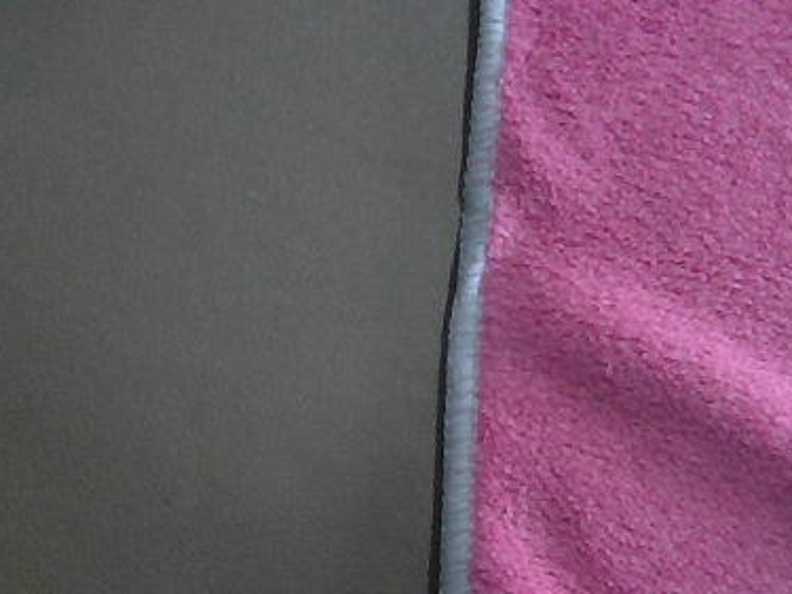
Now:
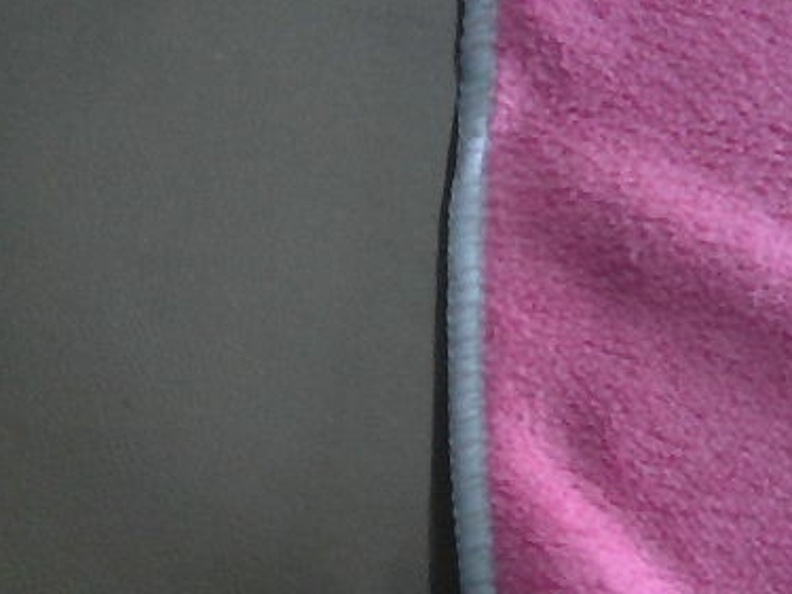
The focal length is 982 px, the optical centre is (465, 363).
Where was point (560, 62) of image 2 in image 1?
[549, 198]
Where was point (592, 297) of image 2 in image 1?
[572, 406]
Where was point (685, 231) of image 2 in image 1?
[654, 349]
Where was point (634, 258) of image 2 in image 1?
[609, 372]
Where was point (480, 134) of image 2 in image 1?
[478, 260]
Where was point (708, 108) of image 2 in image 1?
[676, 241]
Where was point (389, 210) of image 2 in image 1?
[397, 328]
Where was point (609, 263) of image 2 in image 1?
[587, 375]
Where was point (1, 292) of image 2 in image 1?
[60, 396]
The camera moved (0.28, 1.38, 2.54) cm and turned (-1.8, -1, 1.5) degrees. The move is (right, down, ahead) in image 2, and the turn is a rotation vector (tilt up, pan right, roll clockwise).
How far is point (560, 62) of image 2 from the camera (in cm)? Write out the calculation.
Match in image 1: (549, 198)
Lens distortion: small
Corrected for the turn = (549, 198) rotated by (1.8, 1, -1.5) degrees = (562, 163)
Disparity in y = 163 - 62 = 101 px
Pixels from centre = 163 - 363 = -200 px
Depth = (focal length · move down - pixels from centre · move ahead) / disparity = (982 · 1.38 - (-200) · 2.54) / 101 = (1355.16 - (-508)) / 101 = 1863.16 / 101 = 18.4 cm
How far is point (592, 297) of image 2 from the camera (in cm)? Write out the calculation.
Match in image 1: (572, 406)
Lens distortion: small
Corrected for the turn = (572, 406) rotated by (1.8, 1, -1.5) degrees = (590, 372)
Disparity in y = 372 - 297 = 75 px
Pixels from centre = 372 - 363 = 9 px
Depth = (focal length · move down - pixels from centre · move ahead) / disparity = (982 · 1.38 - 9 · 2.54) / 75 = (1355.16 - 22.86) / 75 = 1332.3 / 75 = 17.8 cm
